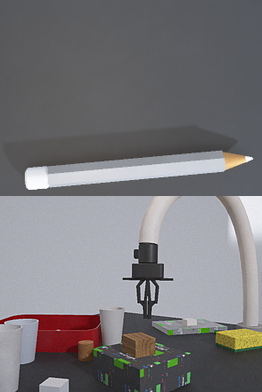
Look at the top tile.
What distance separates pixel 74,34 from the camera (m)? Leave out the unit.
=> 0.230
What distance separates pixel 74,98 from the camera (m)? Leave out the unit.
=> 0.234
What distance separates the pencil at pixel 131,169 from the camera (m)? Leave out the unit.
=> 0.229
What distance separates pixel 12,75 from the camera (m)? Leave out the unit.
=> 0.231
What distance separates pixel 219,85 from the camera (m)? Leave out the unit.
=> 0.236
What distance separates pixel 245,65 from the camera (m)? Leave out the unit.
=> 0.236
